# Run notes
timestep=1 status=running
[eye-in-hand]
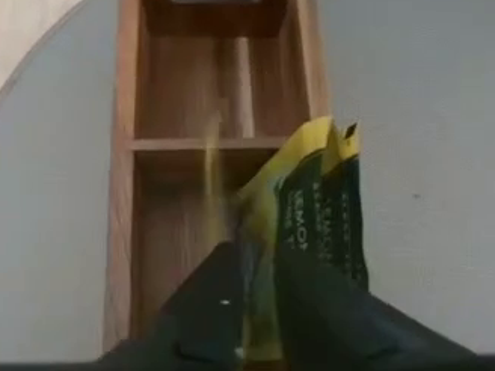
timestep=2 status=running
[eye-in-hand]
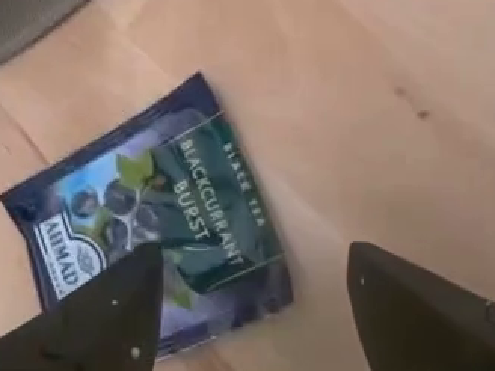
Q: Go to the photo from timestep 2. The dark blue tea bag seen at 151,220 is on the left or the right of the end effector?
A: From what I can see, left.
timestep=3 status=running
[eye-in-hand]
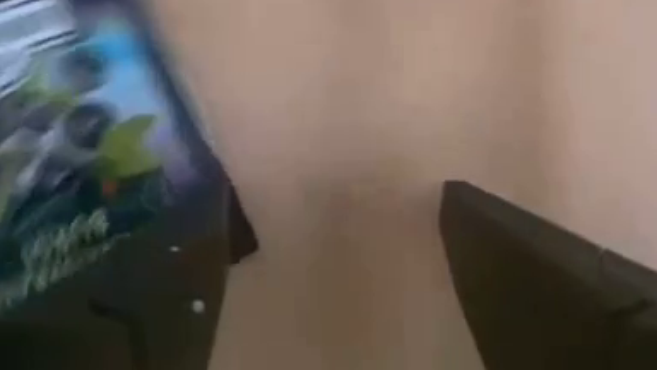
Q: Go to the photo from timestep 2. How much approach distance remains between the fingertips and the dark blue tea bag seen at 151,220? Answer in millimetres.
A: 30 mm forward.
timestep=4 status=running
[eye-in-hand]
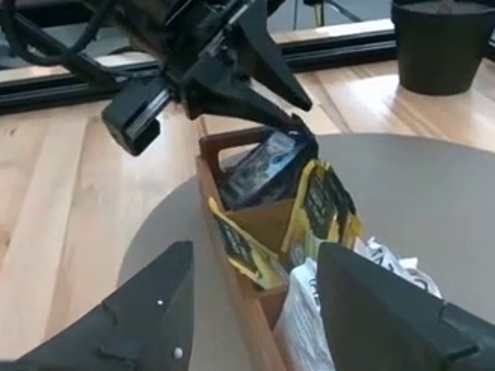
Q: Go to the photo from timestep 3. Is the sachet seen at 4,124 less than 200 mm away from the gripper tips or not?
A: Yes
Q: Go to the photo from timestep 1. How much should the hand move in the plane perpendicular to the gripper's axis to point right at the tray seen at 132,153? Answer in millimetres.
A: Shift 39 mm to the left and 5 mm up.
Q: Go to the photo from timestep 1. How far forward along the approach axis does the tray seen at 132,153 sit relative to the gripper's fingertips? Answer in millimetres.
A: 66 mm more.
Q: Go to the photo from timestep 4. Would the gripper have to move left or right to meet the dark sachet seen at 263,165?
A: The dark sachet seen at 263,165? right.
